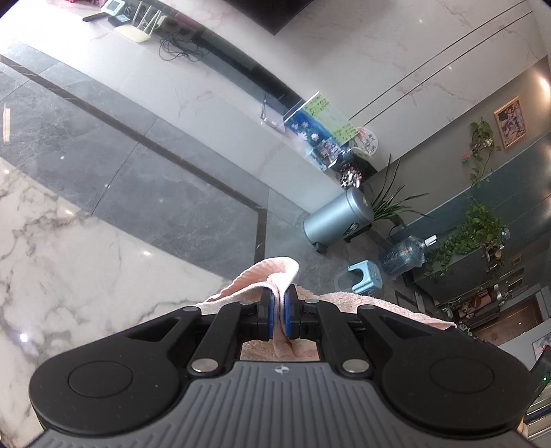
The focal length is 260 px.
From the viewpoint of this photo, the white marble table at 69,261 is 31.3cm away.
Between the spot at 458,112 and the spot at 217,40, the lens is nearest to the spot at 217,40.
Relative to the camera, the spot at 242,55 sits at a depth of 117.4cm.
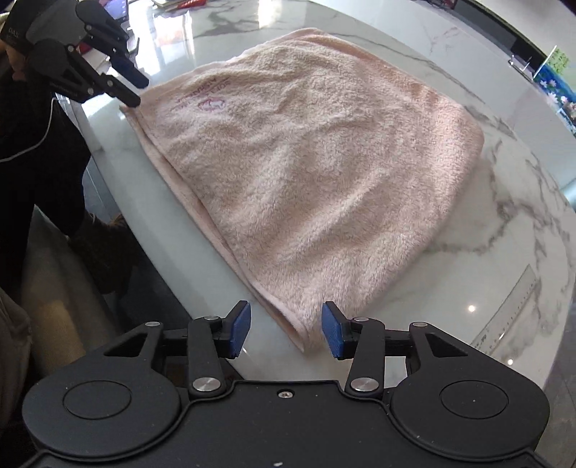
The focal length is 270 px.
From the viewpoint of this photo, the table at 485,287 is 22.1cm away.
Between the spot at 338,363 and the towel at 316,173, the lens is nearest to the spot at 338,363.
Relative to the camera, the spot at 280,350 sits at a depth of 19.2cm.
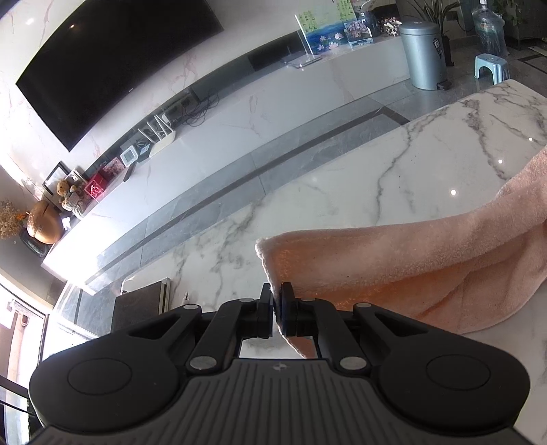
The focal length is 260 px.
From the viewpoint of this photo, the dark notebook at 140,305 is 39.1cm away.
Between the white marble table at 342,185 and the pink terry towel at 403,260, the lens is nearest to the pink terry towel.
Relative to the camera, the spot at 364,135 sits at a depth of 108.5cm.
